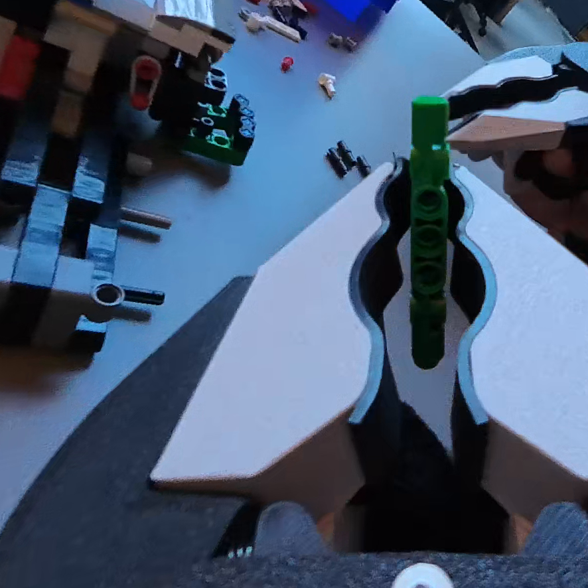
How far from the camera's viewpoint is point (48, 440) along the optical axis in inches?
6.03

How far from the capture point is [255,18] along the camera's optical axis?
1.046 ft

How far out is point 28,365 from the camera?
161 millimetres

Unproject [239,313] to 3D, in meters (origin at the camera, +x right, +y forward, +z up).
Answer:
(-0.007, 0.094, -0.002)

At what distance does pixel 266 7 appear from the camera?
0.355m

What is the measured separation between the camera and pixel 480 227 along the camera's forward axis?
0.336 feet

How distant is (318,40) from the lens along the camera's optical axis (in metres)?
0.367

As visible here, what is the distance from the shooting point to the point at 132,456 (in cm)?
7.7

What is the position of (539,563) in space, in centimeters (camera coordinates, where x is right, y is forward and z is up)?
(2.5, 5.1, -2.6)

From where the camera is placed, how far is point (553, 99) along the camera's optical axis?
0.830 feet

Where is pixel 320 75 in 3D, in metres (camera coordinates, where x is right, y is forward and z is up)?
(0.020, 0.332, 0.142)

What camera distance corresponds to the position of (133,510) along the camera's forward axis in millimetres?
71
